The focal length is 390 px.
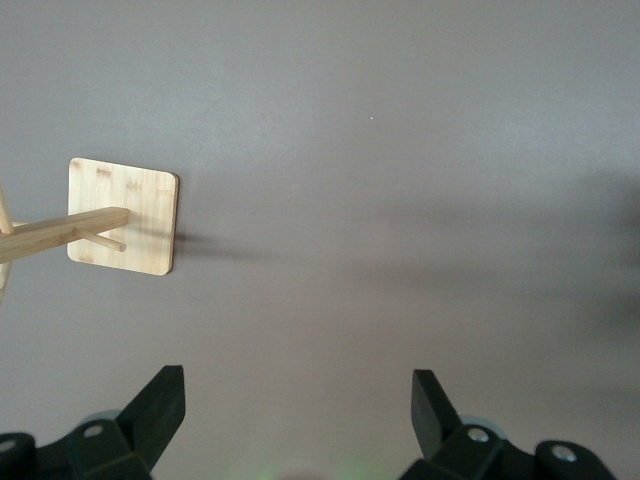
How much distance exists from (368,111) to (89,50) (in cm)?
40.8

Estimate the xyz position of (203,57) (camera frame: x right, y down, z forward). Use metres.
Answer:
(-0.170, -0.266, 0.547)

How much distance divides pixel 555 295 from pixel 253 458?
1.871 ft

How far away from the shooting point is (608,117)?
0.547 meters

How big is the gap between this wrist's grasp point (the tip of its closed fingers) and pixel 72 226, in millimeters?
413

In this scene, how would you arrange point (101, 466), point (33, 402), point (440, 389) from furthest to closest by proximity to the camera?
point (33, 402), point (440, 389), point (101, 466)

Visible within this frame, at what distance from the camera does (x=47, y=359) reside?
0.647m

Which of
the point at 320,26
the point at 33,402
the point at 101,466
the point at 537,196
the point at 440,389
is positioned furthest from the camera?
the point at 33,402

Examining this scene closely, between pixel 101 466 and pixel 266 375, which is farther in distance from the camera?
pixel 266 375

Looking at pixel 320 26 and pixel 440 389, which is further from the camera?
pixel 320 26

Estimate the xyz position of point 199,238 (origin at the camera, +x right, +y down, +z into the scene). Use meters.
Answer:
(-0.191, -0.009, 0.599)

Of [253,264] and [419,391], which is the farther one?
[253,264]

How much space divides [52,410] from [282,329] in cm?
43.2

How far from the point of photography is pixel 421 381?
13.9 centimetres

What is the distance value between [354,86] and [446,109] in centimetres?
13.6

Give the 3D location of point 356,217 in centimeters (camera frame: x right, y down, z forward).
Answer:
(5.0, -4.0, 58.5)

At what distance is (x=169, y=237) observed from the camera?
0.591 m

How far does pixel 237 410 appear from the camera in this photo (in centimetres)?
65.4

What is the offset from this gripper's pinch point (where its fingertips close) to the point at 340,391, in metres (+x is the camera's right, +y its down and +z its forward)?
(0.039, 0.181, 0.476)

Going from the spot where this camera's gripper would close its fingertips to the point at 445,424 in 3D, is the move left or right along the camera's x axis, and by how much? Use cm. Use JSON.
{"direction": "right", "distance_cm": 4.6}

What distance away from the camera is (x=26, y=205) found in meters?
0.596

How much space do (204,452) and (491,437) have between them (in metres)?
0.694

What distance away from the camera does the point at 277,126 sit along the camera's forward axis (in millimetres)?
563

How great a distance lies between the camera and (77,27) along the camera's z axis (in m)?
0.543

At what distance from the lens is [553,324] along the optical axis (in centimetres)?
60.7

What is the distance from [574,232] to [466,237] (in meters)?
0.162

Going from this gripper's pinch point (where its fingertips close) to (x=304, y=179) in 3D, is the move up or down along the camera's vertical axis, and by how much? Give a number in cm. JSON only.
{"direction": "up", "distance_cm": 15.8}
